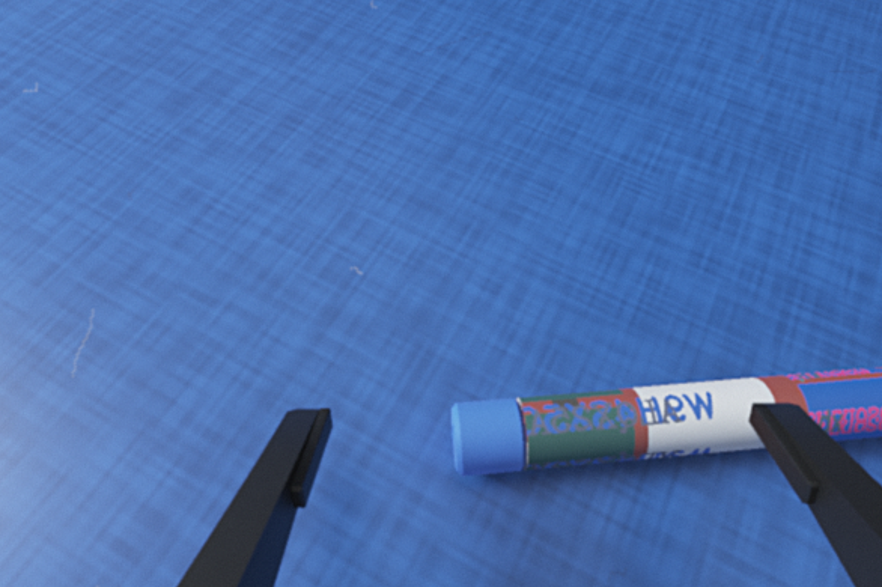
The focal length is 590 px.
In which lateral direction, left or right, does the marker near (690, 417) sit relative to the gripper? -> right
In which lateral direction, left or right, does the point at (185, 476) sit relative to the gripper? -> left
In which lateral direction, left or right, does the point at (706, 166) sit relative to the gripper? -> right
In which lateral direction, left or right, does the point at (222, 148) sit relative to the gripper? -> left
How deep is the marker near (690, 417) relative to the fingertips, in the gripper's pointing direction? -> 1.1 cm
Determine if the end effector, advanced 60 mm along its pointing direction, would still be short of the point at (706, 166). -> yes
